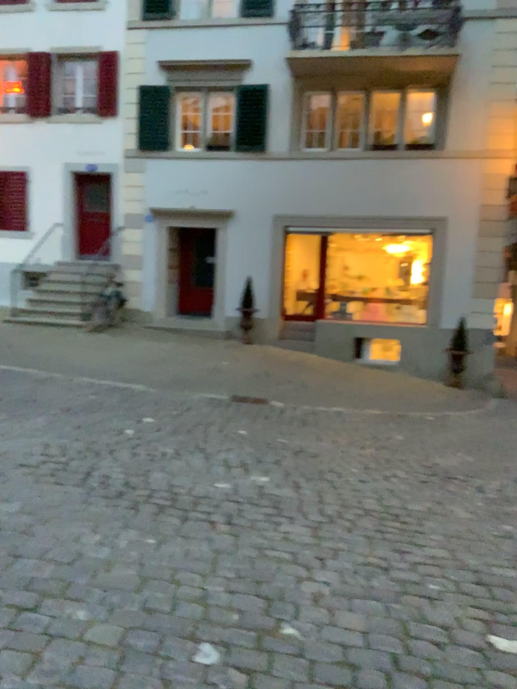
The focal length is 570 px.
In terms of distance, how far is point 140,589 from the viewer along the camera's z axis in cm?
241

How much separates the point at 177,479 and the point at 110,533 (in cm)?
101

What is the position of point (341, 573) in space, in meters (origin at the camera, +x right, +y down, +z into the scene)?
(0.41, 1.15, 2.79)

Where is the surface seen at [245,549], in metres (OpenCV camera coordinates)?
(-0.06, 1.08, 2.92)

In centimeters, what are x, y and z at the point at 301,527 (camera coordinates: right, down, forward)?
(25, 109, 330)

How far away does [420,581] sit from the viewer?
110 inches

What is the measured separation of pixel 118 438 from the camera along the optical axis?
15.4ft

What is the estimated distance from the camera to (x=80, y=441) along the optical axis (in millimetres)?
4477

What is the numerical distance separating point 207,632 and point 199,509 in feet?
4.03

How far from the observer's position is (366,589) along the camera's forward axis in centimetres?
266

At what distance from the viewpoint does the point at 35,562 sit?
8.32 feet

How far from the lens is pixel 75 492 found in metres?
3.41

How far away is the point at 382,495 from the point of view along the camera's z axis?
4055mm

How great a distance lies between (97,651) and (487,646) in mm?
1536

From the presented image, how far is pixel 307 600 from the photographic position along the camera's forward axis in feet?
8.20
